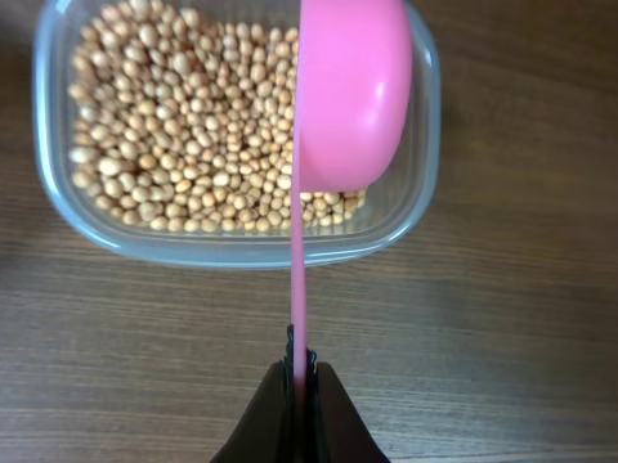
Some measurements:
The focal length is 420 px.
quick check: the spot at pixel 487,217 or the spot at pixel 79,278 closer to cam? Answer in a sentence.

Measured from the camera, the closer of the spot at pixel 487,217 and the spot at pixel 79,278 is the spot at pixel 79,278.

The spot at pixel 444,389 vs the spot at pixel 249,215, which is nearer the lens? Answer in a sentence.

Of the spot at pixel 444,389 and the spot at pixel 249,215, the camera is closer to the spot at pixel 249,215.

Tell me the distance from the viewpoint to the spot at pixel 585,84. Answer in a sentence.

From the viewpoint of this photo, the spot at pixel 585,84 is 28.5 centimeters away.

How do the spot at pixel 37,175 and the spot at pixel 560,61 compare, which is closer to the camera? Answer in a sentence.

Between the spot at pixel 560,61 and the spot at pixel 37,175, the nearer to the camera turns out to be the spot at pixel 37,175.

